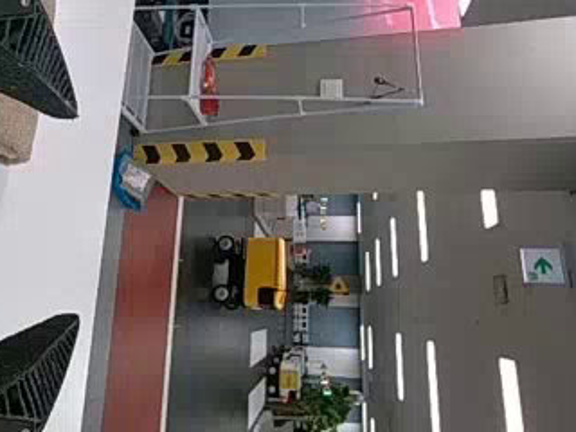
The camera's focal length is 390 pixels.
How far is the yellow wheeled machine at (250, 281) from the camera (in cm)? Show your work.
Physical size ≈ 71.7 cm
Endpoints: (250, 238), (250, 306)
Size in the image = 306 − 238 = 68 px
Distance = focal length × physical size ÷ size in the image = 390 × 71.7 ÷ 68 = 411.2 cm
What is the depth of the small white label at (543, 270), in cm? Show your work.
Physical size ≈ 22.7 cm
Endpoints: (543, 249), (543, 283)
Size in the image = 283 − 249 = 34 px
Distance = focal length × physical size ÷ size in the image = 390 × 22.7 ÷ 34 = 260.4 cm
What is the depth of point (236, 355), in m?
5.29
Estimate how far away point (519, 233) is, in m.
3.19
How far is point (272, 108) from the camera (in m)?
2.22
